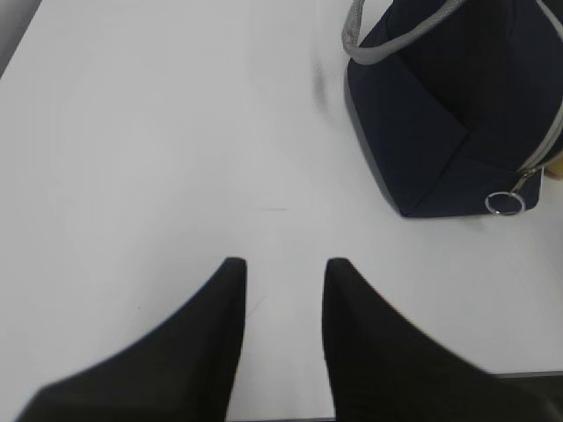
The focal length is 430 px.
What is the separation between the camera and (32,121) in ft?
1.747

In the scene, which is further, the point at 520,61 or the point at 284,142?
the point at 284,142

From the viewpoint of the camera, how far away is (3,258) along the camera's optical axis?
415mm

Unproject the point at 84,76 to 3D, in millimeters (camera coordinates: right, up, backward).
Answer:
(-265, 163, -588)

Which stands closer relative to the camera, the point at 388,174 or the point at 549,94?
the point at 549,94

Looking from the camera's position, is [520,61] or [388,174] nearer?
[520,61]

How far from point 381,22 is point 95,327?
40.3cm

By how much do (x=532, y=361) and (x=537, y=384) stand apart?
0.018 metres

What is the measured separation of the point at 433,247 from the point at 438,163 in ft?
0.279

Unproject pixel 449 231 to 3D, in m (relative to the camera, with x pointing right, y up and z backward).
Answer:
(0.165, -0.034, -0.429)

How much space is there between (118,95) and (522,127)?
0.463 metres

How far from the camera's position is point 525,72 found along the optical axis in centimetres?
31.4

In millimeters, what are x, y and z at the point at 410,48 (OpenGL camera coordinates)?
(117, 134, -395)

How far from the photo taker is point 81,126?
1.729ft

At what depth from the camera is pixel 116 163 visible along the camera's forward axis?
1.605ft

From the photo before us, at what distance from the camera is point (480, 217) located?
43.9 centimetres

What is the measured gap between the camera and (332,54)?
0.619 m

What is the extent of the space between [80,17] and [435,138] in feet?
1.921

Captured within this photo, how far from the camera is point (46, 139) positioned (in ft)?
1.686

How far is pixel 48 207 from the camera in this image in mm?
451

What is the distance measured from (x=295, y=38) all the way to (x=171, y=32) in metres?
0.185
